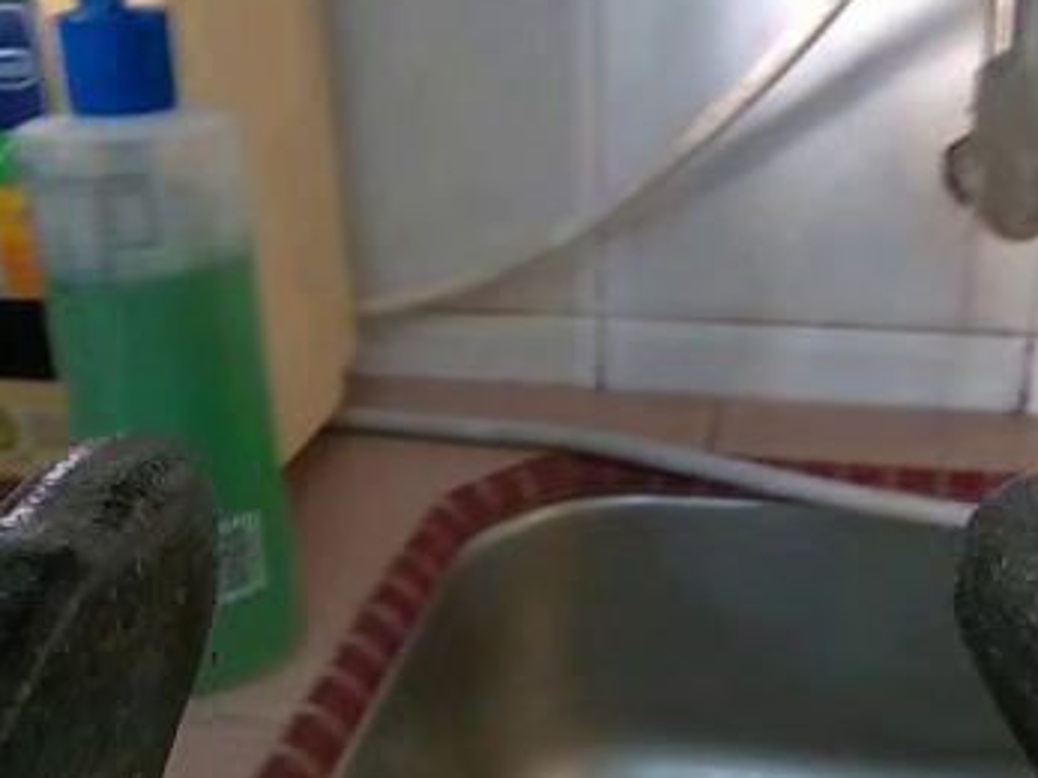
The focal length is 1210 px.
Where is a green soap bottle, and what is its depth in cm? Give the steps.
Pixel: (136, 181)
Edges: (58, 366), (261, 329)
Span in pixels = √((261 − 58)² + (366 − 329)²) = 206 px
Physical span ≈ 5.7 cm
Depth = focal length × physical span ÷ span in pixels = 1210 × 5.7 ÷ 206 = 33.5 cm
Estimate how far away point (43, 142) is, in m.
0.316
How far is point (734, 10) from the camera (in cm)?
50.3
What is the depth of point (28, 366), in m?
0.436
